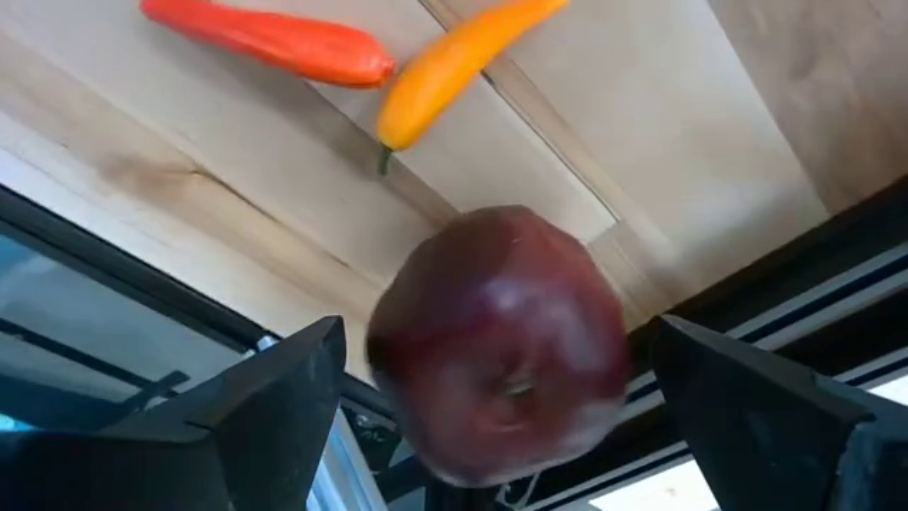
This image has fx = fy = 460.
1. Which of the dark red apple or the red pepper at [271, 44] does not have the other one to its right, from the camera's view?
The dark red apple
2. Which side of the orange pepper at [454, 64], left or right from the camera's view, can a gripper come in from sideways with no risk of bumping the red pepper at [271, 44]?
Right
